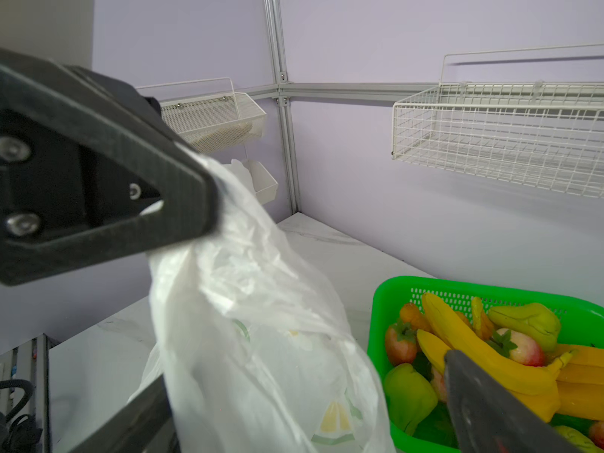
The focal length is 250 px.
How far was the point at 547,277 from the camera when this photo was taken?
443mm

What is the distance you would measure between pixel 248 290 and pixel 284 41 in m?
0.809

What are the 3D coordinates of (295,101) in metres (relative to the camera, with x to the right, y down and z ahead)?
(-0.018, -0.357, 0.769)

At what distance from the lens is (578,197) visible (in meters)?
0.371

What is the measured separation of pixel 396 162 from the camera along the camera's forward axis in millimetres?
586

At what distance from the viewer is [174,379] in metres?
0.072

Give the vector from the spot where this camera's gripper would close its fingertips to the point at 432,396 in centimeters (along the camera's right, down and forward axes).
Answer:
(17.6, 17.1, 25.0)

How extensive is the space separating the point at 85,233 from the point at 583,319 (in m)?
0.608

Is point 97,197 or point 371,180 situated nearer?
point 97,197

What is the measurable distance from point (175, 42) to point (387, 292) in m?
0.679

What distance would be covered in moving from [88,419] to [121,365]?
8.5 cm

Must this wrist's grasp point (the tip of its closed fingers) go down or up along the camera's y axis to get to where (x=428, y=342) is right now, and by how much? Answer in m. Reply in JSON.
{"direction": "down", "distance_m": 0.116}

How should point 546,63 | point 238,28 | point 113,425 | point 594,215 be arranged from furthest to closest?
point 238,28 → point 594,215 → point 546,63 → point 113,425

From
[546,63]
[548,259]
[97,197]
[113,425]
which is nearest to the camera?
[113,425]

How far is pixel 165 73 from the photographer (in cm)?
58.8

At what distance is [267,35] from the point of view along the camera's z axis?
0.703 metres

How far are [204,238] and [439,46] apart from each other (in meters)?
0.539

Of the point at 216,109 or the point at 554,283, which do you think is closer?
the point at 554,283

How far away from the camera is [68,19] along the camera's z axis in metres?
0.102

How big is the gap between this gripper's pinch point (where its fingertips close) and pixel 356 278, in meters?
0.556

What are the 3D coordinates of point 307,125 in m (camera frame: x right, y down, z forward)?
(0.018, -0.289, 0.770)

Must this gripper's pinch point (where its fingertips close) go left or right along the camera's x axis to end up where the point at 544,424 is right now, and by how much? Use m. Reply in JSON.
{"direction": "right", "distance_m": 0.052}

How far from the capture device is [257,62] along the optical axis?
2.331ft

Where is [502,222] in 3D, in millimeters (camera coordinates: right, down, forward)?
(388, -8, 464)

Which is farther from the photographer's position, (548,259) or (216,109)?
(216,109)

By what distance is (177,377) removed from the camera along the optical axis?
0.072 m

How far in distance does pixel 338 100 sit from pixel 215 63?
32.2 centimetres
